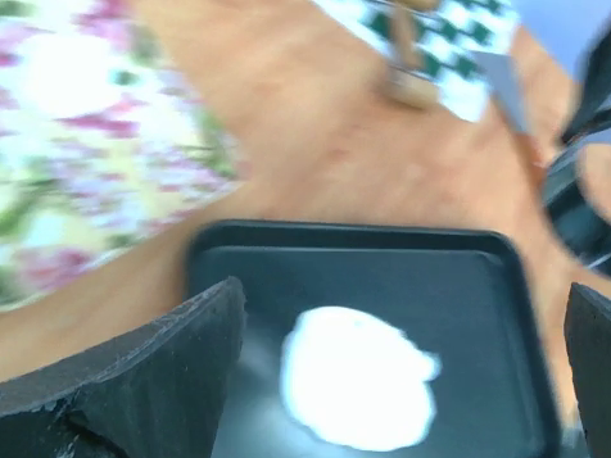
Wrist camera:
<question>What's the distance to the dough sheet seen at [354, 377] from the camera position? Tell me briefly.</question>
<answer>46.1 cm, roughly.</answer>
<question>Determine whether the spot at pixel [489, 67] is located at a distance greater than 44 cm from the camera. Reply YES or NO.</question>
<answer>YES</answer>
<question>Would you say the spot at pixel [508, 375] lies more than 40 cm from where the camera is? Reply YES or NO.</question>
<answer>YES</answer>
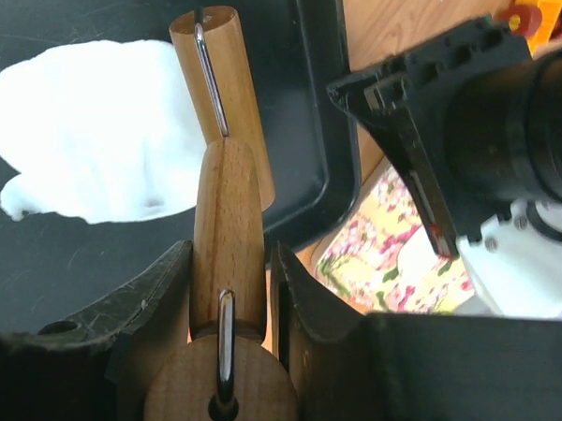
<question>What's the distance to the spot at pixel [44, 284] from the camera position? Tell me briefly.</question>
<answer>24.3 cm, roughly.</answer>
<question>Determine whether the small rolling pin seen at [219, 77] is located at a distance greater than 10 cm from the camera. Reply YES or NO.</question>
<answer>YES</answer>
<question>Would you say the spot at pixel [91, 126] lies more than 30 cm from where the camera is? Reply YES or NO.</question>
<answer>NO</answer>
